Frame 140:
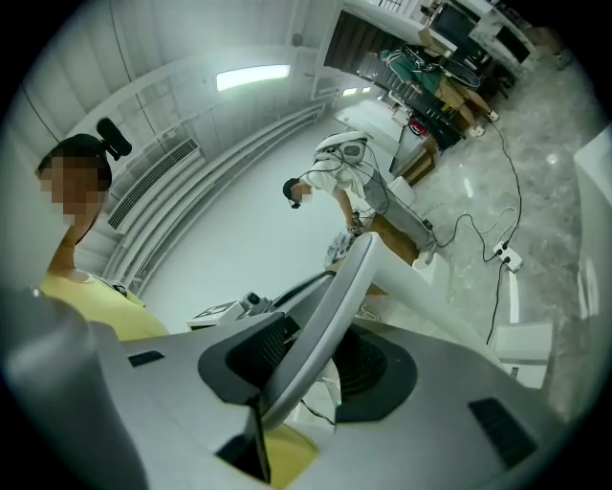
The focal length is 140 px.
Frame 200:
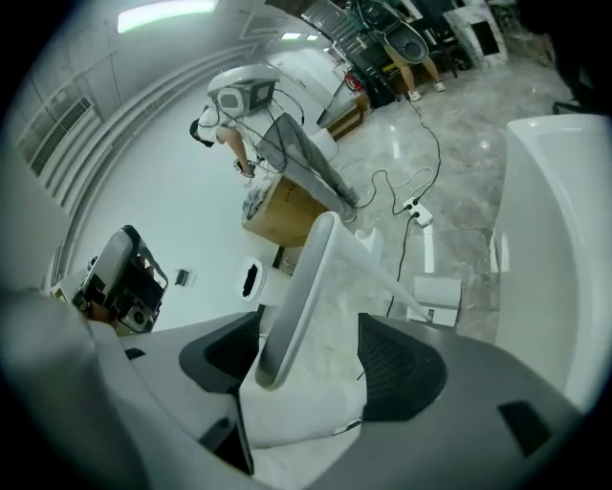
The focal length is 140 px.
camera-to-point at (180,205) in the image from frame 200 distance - 125 centimeters
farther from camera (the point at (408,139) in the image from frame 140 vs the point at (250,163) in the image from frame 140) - the point at (408,139) in the image from frame 140
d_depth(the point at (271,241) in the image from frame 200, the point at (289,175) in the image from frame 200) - 88 centimeters
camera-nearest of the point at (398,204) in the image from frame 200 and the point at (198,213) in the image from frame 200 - the point at (398,204) in the image from frame 200
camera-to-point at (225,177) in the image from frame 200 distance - 155 centimeters
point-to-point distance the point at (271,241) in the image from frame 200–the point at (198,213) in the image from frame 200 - 92 centimeters
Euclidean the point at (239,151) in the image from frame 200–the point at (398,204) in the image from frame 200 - 109 centimeters
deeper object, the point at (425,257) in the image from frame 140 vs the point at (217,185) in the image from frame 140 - the point at (217,185) in the image from frame 140
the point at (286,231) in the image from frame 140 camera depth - 189 centimeters
